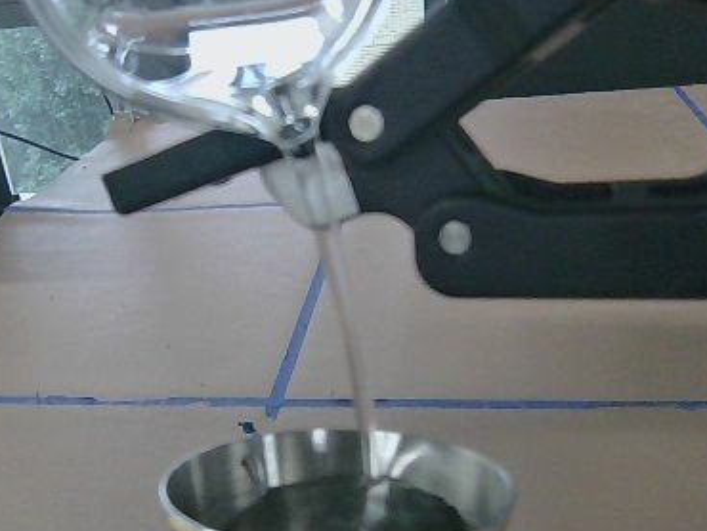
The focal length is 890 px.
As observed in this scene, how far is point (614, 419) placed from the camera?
1.800 feet

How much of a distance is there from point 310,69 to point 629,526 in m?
0.402

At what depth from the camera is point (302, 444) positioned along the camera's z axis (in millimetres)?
229

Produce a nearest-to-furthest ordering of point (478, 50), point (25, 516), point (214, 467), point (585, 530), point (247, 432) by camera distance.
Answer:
point (478, 50) → point (214, 467) → point (585, 530) → point (25, 516) → point (247, 432)

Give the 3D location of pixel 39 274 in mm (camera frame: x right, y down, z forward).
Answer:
(-303, 8, 836)

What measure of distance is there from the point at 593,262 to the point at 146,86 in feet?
0.211

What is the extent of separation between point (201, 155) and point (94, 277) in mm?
723

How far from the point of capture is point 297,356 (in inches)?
25.62

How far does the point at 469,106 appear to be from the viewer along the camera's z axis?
117 mm

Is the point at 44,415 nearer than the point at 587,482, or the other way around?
the point at 587,482

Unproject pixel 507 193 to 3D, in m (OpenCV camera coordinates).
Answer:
(0.020, -0.009, 0.122)

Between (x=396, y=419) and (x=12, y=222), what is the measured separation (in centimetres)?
61.5

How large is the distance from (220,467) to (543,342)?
1.496 feet

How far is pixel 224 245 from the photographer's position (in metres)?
0.866

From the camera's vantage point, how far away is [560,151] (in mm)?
1051

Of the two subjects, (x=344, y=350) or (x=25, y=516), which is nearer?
(x=25, y=516)

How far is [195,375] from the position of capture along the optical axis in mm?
634

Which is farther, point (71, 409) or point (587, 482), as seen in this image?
point (71, 409)

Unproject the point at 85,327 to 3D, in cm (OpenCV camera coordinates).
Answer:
(-22.3, 5.1, 72.1)

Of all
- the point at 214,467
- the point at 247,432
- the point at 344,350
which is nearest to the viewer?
the point at 214,467

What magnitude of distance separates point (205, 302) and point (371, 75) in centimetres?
64.5

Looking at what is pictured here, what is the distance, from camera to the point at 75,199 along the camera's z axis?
3.425 ft

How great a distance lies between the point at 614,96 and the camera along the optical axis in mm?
1254
